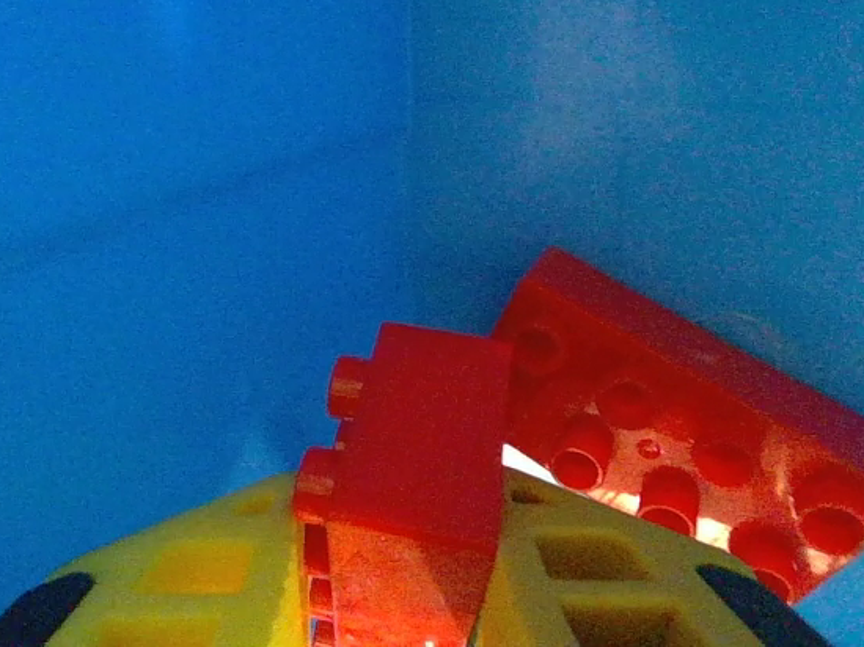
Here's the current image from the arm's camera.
From the wrist cam's viewpoint, getting the tool on the red lego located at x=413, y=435 means going up.
